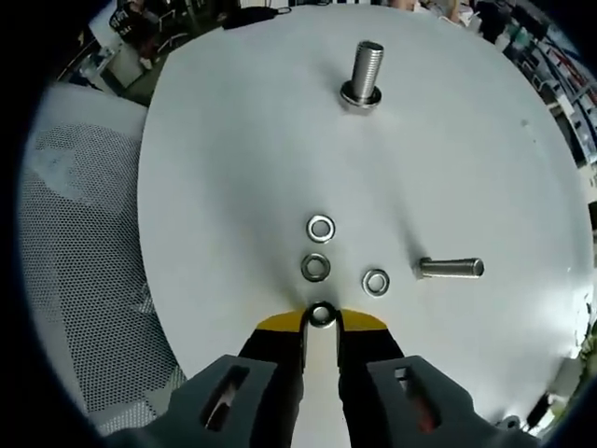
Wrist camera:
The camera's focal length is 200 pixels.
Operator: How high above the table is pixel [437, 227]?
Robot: Its height is 0 mm.
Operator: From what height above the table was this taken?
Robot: The camera is at 130 mm.
